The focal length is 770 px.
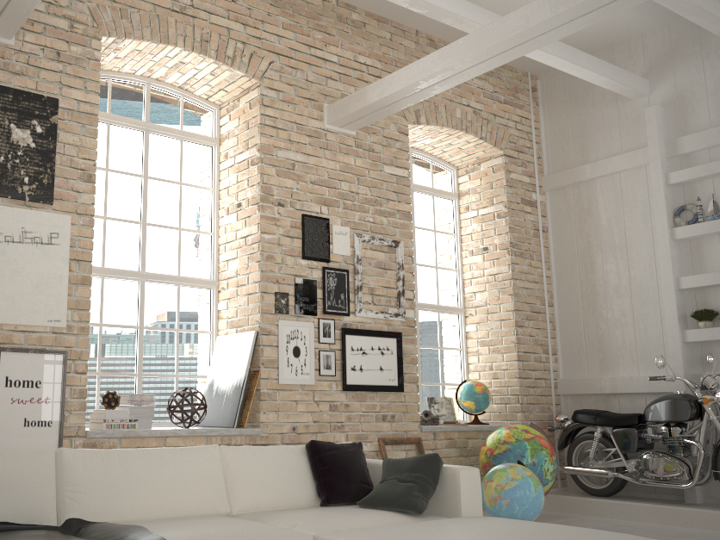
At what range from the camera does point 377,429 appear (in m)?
6.74

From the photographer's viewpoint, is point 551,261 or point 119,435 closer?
point 119,435

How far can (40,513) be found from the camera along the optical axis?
11.3ft

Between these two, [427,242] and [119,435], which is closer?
[119,435]

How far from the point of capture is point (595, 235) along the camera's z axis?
333 inches

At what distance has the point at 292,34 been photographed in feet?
22.2

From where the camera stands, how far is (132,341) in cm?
605

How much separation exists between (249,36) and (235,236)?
5.60 feet

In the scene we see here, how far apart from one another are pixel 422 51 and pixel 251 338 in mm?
3655

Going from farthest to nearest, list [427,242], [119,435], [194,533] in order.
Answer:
[427,242], [119,435], [194,533]

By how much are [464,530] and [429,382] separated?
476 cm

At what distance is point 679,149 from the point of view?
7.83 metres

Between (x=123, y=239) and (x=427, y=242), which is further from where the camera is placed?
(x=427, y=242)

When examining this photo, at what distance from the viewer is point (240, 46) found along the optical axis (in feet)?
20.9

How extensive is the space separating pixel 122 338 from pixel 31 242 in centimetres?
136

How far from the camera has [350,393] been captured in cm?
660

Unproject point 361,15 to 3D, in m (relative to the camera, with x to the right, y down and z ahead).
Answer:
(0.01, -2.44, 7.41)

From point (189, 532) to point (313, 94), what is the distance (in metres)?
4.47

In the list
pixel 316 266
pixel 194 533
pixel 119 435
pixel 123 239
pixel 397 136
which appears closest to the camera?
pixel 194 533

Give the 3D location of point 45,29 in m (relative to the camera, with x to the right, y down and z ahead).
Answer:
(-2.24, -1.72, 5.21)

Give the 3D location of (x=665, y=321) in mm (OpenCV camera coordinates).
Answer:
(2882, 492, 7831)

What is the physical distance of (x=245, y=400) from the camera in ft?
19.6

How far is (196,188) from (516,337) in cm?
367
